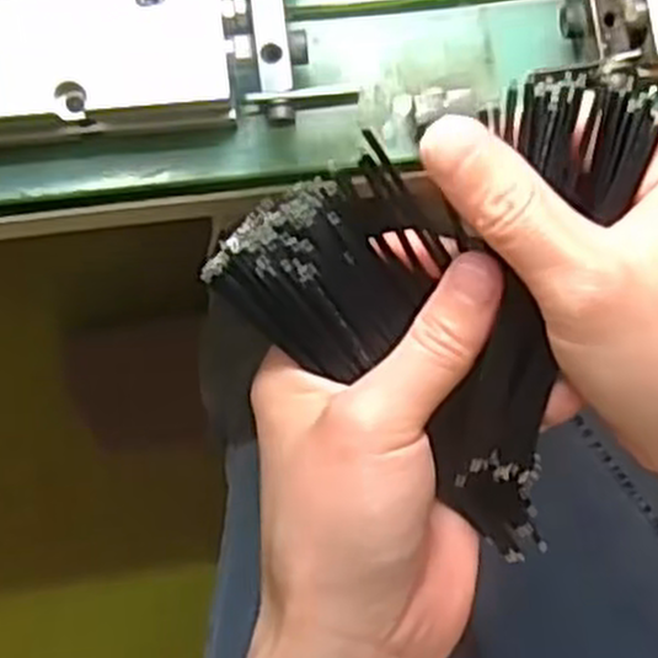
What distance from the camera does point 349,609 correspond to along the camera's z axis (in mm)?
237

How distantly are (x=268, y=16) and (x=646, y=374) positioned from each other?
12.2 cm

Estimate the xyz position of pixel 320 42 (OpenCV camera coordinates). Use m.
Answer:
(-0.002, -0.074, 0.255)

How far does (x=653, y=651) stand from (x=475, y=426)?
28.8 cm

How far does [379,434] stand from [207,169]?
3.18 inches

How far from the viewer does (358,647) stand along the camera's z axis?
0.24 meters

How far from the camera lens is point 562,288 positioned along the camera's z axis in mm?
215

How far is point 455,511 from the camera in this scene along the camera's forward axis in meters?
0.26

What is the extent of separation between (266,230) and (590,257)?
0.09 metres

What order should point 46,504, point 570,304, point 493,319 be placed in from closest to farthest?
point 570,304 < point 493,319 < point 46,504

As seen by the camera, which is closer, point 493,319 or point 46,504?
point 493,319

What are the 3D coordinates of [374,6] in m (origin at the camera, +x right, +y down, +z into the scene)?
(0.013, -0.086, 0.260)

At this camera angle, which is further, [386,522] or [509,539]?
[509,539]

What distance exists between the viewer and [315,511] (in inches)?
9.18

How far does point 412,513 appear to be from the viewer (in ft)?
0.77

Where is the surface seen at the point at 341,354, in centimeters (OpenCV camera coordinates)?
(0.4, 0.7, 25.3)

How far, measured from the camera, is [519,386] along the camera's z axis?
0.799 ft

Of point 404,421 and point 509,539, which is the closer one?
point 404,421

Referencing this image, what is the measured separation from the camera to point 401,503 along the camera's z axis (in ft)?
0.77

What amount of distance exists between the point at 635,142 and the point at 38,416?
2.820 feet

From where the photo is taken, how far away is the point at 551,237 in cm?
21.4

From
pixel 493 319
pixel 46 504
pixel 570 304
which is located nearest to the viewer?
pixel 570 304

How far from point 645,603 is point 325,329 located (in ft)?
0.97
